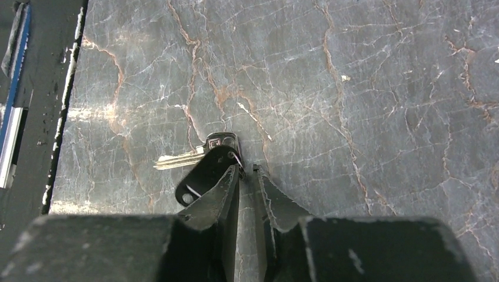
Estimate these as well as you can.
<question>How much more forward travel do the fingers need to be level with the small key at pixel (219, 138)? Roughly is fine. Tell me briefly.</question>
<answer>Something like 22 millimeters.</answer>
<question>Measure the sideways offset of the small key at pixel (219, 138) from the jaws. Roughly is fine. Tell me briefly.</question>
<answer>Maybe 17 millimeters left.</answer>
